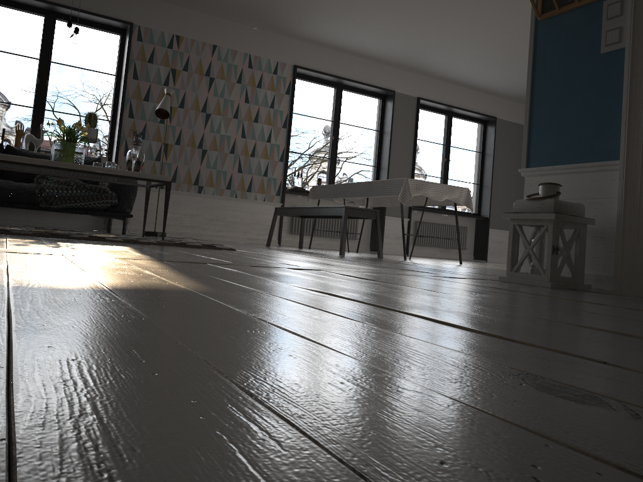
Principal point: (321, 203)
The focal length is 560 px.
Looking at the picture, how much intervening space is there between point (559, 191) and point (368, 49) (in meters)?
6.12

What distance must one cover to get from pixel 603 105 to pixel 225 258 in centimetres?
191

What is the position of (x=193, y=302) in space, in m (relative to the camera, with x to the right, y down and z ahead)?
(-0.21, 0.16, 0.91)

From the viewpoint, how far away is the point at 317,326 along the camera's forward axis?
0.77 meters

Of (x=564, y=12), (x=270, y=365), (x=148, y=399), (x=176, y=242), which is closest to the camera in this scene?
(x=148, y=399)

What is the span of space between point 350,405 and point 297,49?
26.5ft

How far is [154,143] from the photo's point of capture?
7.08 metres

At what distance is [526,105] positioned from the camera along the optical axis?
3020 mm

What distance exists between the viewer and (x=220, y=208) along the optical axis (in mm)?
7498

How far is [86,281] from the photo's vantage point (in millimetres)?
1078

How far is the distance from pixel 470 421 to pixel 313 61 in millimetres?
8181

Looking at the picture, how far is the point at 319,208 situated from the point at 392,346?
4860 millimetres

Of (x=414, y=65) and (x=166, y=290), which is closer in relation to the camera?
(x=166, y=290)

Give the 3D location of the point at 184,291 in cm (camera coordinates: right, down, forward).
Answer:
(-26, 17, 104)

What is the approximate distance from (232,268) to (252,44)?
6.49 metres

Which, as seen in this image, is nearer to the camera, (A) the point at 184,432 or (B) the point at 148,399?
(A) the point at 184,432

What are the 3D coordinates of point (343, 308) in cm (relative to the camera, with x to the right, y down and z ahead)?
(4, 19, 100)

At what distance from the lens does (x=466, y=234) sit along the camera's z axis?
32.7ft

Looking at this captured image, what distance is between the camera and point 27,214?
6.61 meters

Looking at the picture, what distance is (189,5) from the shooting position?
7206 millimetres

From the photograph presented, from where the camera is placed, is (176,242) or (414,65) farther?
(414,65)

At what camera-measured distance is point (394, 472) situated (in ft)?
0.95

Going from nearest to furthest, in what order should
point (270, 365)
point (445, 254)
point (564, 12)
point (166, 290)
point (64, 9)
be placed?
point (270, 365) → point (166, 290) → point (564, 12) → point (64, 9) → point (445, 254)
